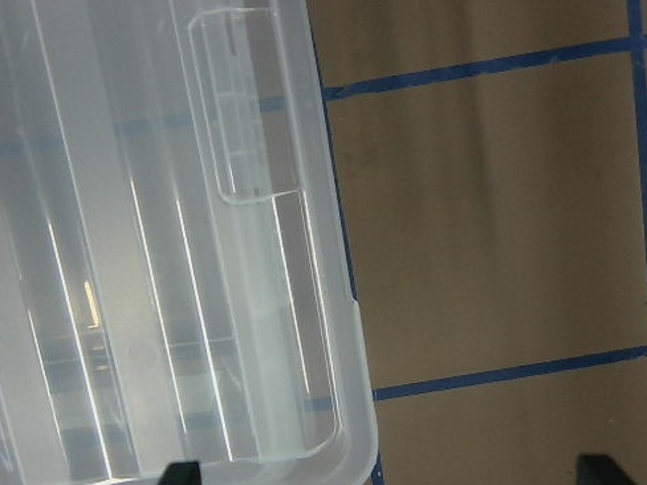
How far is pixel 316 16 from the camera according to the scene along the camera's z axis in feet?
1.471

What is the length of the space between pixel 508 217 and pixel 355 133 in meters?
0.134

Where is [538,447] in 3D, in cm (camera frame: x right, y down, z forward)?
(17.9, 17.0, 50.5)

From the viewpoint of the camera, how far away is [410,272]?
48.0 centimetres

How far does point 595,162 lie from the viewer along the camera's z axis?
0.464 meters

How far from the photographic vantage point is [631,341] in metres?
0.488

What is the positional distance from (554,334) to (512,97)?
0.622 feet

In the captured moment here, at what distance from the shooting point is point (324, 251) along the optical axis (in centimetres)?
30.7

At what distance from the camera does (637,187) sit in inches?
18.38

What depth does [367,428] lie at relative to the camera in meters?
0.317

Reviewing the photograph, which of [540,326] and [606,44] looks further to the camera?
[540,326]

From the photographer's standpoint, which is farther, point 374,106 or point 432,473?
point 432,473

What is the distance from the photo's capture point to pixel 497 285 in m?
0.481

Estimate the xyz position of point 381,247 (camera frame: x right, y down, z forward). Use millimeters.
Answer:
(45, 4, 477)

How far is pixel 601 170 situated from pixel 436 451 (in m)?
0.260

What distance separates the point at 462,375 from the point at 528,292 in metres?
0.085

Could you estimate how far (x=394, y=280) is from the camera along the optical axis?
1.578 ft

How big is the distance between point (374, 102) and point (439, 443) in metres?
0.280

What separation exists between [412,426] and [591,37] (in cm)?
33.0

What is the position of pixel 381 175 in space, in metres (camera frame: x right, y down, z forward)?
(0.044, -0.051, 0.467)

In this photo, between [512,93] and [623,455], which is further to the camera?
[623,455]
